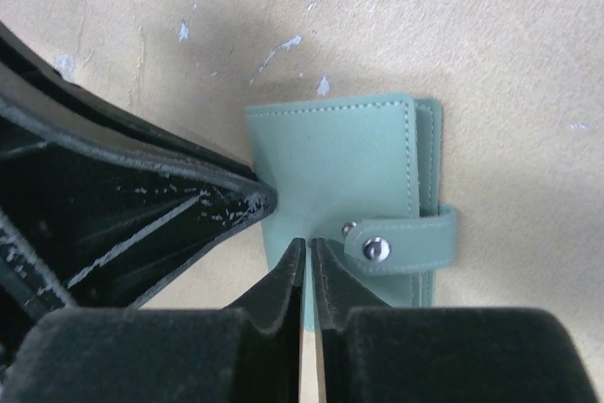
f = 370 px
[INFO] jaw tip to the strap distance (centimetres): 4
